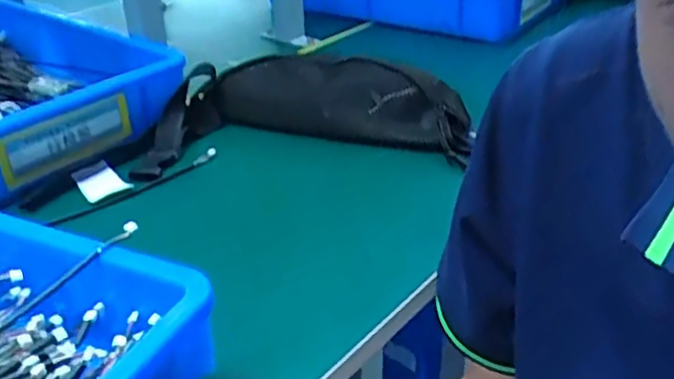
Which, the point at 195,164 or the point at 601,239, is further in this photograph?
the point at 195,164

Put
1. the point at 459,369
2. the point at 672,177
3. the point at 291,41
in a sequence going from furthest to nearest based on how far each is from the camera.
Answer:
the point at 459,369, the point at 291,41, the point at 672,177

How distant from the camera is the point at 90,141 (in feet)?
2.063

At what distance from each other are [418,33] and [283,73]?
12.49 inches

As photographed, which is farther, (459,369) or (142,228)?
(459,369)

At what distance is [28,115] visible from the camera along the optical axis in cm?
56.9

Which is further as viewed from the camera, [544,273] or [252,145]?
[252,145]

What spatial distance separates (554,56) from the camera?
0.311 m

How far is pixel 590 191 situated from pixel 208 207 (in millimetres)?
443

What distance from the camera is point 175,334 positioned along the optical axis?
0.328m

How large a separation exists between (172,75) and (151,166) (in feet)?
0.505

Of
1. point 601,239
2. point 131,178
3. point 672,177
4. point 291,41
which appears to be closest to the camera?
point 672,177

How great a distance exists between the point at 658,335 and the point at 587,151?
0.269 ft

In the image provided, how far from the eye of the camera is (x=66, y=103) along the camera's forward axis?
1.970 ft

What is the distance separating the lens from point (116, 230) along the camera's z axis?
2.004ft

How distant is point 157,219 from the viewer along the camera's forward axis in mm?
635

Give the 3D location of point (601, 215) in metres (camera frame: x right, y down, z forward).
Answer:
(0.115, 0.011, 0.289)

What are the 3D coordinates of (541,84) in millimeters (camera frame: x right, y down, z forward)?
(96, -49, 312)

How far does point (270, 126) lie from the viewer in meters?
0.654

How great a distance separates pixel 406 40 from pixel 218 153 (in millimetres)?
386

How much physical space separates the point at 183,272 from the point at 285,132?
322mm

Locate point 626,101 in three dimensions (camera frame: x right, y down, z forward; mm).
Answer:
(124, -37, 284)

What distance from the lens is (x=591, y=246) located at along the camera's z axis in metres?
0.293
